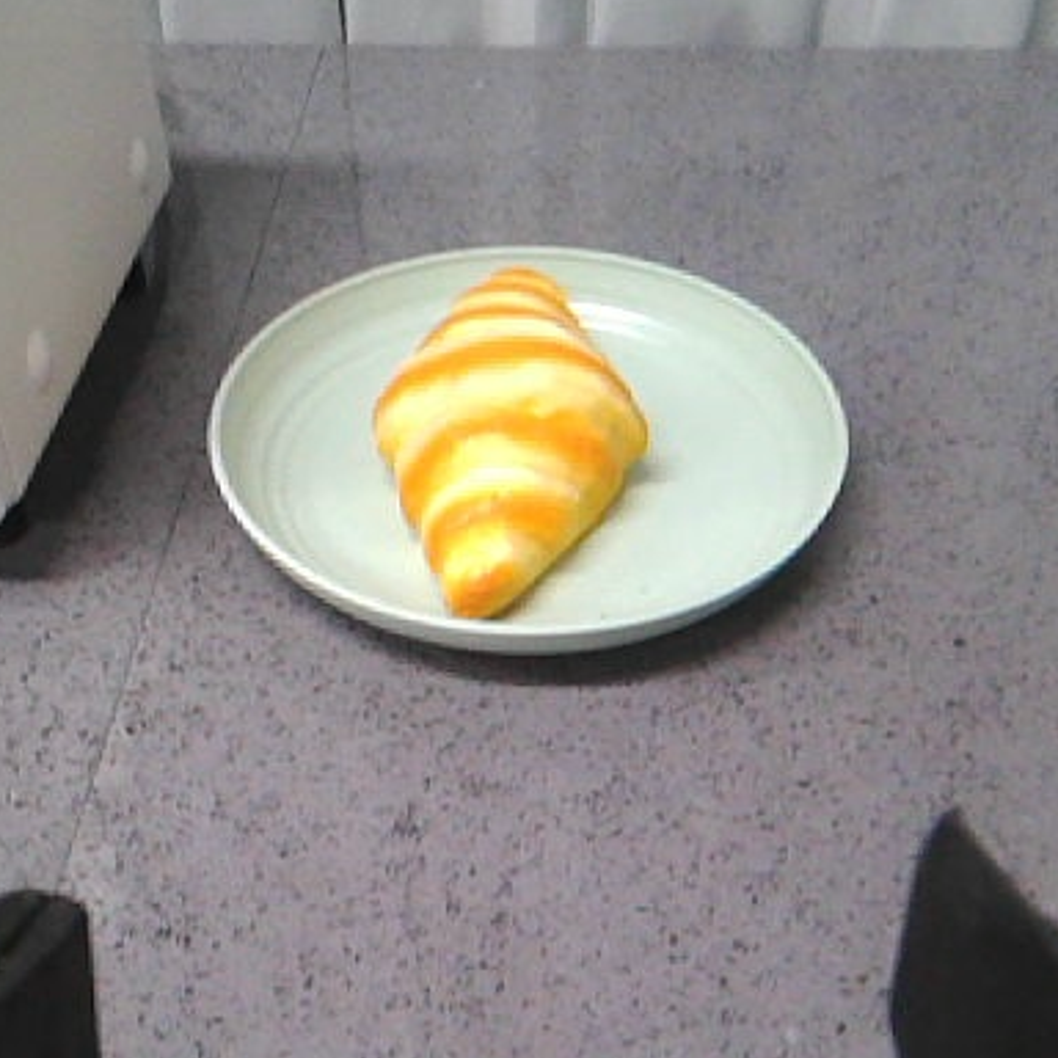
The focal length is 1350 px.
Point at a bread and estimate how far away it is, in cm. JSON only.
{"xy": [513, 433], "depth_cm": 39.1}
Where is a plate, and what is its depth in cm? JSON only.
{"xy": [734, 486], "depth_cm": 43.0}
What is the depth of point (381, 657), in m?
0.389
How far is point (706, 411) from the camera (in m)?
0.455
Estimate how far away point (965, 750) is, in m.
0.361
